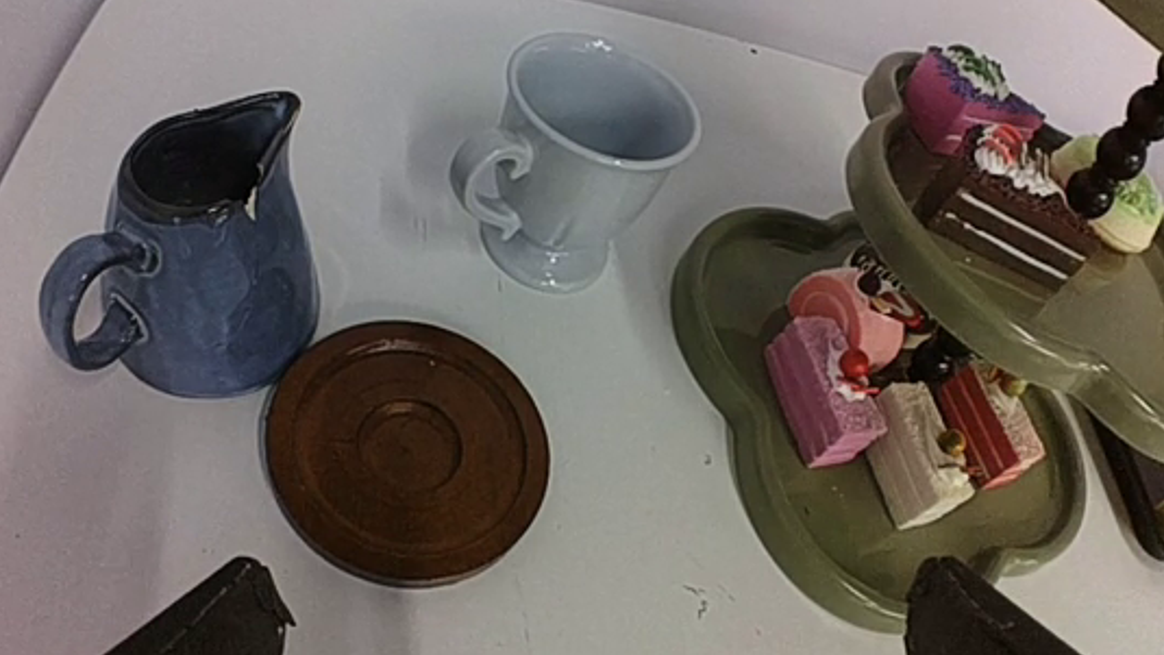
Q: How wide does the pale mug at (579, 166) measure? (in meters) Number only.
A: 0.075
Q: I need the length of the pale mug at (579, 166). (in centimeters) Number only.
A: 11.8
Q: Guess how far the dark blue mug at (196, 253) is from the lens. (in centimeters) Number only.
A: 21.7
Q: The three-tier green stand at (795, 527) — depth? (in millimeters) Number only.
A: 291
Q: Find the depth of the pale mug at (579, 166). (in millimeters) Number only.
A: 288
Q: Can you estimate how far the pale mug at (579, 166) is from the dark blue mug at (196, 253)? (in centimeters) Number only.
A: 14.6
